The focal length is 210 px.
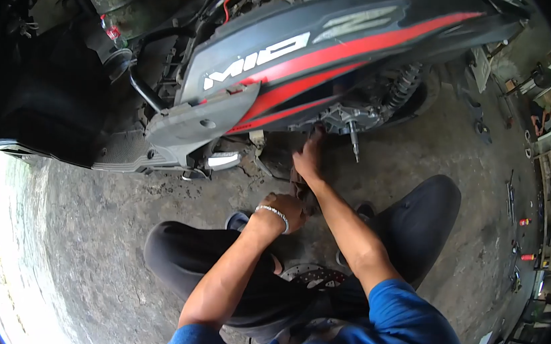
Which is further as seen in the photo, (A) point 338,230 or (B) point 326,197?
(B) point 326,197

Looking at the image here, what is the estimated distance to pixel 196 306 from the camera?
265mm

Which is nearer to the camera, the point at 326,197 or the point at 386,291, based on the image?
the point at 386,291

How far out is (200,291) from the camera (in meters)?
0.279

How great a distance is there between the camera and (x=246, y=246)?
0.301 meters

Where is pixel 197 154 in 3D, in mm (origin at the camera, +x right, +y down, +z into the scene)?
(-183, -41, 454)

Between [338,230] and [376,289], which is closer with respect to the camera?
[376,289]

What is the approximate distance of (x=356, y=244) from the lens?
34.6cm

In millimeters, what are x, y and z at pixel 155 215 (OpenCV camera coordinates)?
(-474, 171, 700)

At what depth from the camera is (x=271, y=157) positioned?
2.556 feet

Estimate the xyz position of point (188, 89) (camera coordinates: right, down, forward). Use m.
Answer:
(-0.103, -0.099, 0.216)

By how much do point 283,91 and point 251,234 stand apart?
0.705ft

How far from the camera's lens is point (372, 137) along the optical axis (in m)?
0.793

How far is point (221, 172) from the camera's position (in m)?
0.757

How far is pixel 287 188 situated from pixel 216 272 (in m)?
0.497

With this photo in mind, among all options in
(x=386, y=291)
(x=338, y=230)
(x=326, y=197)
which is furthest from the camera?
(x=326, y=197)

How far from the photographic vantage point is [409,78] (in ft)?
1.029

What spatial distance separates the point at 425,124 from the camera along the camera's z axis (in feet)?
2.698

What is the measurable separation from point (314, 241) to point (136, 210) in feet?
2.378

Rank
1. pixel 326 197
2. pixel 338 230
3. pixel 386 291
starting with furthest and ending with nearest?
pixel 326 197 > pixel 338 230 > pixel 386 291

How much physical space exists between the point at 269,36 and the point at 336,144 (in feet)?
2.274

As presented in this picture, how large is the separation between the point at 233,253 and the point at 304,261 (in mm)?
498

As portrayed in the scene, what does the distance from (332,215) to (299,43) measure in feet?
1.138
